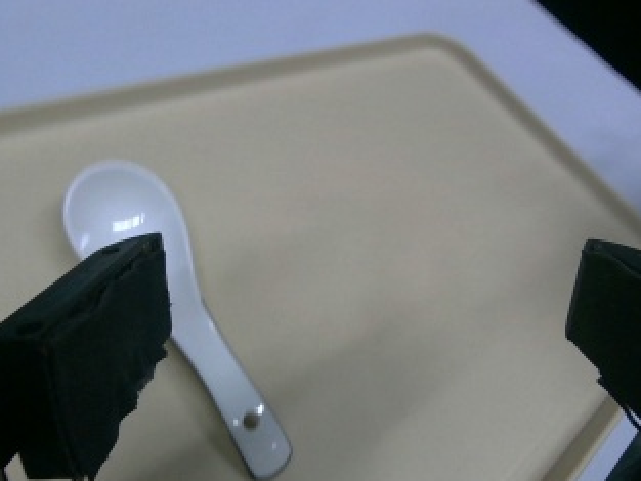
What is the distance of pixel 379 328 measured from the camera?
8.16 inches

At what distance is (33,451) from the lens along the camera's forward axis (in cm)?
6.1

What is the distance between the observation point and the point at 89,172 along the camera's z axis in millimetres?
180

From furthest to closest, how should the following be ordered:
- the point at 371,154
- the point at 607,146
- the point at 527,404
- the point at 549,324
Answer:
the point at 607,146, the point at 371,154, the point at 549,324, the point at 527,404

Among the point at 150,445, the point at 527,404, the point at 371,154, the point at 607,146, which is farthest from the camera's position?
the point at 607,146

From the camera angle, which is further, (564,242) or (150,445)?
(564,242)

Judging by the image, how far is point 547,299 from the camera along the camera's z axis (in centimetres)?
24.7

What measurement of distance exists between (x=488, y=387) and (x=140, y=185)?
18.1cm

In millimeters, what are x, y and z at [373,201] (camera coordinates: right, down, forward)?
(30, -22, 249)

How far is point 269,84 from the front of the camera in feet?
0.903

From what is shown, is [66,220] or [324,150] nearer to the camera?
[66,220]

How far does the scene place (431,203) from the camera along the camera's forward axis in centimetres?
26.2

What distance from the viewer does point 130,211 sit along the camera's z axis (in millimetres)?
184

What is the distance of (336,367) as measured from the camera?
191 mm

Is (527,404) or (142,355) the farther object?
(527,404)

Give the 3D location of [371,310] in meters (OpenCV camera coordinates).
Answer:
(0.024, 0.033, 0.211)

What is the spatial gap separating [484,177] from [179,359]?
21.7 cm

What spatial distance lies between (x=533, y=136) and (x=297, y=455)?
28.1 centimetres

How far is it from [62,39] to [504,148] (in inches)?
11.27

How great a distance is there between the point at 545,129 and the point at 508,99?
37 millimetres

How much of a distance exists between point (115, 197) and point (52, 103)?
0.228 feet

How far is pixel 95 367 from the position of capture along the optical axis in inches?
2.62

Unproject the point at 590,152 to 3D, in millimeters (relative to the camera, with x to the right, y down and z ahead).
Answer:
(214, -70, 346)
